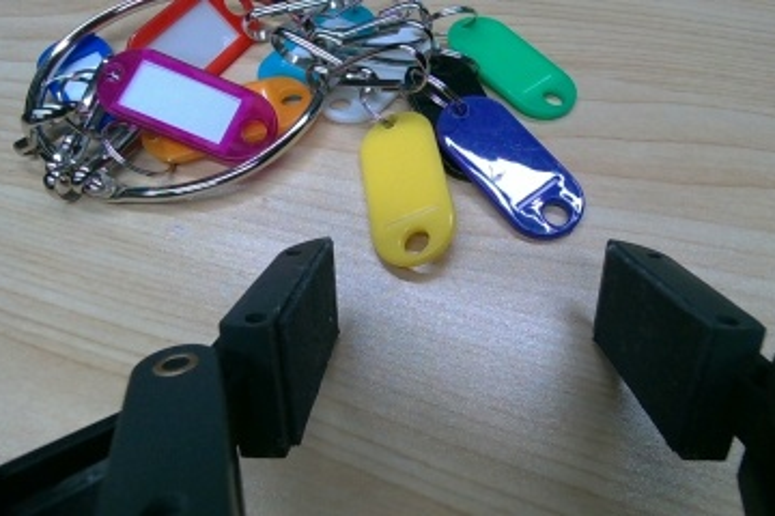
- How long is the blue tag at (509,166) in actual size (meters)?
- 0.047 m.
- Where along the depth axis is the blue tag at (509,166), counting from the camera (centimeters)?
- 12.3 cm.
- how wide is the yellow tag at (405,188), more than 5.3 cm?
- No.
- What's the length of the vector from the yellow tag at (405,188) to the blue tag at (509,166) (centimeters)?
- 2.8 cm.
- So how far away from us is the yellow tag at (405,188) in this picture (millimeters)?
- 118 mm.
